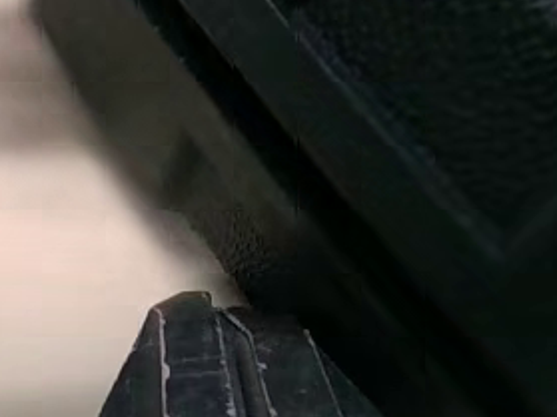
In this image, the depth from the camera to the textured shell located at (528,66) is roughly 0.068 m.
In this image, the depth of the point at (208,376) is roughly 0.070 m.
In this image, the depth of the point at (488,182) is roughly 0.070 m.
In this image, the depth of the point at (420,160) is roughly 0.071 m.
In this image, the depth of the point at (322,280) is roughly 0.080 m.
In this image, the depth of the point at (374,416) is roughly 0.069 m.
